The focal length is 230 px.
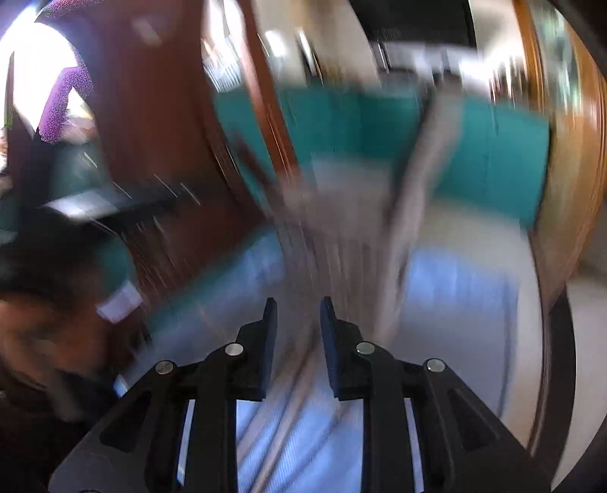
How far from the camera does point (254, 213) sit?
15.11 inches

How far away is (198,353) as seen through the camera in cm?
27.1

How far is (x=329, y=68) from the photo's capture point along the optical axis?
1573mm

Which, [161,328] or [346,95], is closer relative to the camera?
[161,328]

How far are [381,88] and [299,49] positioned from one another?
0.638 meters

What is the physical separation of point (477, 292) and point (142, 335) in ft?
1.667

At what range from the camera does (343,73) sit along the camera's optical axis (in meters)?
1.628

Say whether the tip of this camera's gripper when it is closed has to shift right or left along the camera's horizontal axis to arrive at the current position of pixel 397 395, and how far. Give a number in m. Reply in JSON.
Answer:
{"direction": "right", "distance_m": 0.028}

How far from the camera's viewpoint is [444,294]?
0.956ft

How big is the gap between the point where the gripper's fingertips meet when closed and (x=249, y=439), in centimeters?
17.1

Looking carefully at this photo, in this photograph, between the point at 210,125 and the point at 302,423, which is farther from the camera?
the point at 210,125

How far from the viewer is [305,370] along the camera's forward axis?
0.241 metres

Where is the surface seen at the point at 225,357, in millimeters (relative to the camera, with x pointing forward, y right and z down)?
(74, -26, 39)

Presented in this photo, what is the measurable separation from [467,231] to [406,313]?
123.1cm

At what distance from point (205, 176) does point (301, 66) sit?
1032 mm

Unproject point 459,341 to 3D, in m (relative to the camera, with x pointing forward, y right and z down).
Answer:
(0.225, 0.201, 0.116)

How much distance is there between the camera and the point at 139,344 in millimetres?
267

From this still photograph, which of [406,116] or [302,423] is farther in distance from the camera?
[406,116]

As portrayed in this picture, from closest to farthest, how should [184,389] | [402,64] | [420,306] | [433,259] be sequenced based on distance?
[184,389] < [420,306] < [433,259] < [402,64]

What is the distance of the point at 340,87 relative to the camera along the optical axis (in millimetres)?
1148

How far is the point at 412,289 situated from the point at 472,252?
1.012 meters

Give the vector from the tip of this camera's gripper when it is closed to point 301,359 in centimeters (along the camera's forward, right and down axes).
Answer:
(12.5, 0.2, 9.3)

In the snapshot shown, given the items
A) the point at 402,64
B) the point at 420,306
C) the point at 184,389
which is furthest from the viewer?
the point at 402,64

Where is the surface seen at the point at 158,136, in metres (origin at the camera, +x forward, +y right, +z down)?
(0.248, -0.190, -0.152)

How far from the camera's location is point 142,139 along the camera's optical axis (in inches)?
9.16

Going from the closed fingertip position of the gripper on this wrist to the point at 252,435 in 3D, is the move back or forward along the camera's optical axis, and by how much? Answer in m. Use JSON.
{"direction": "forward", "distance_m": 0.050}

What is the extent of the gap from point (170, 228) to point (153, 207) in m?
0.195
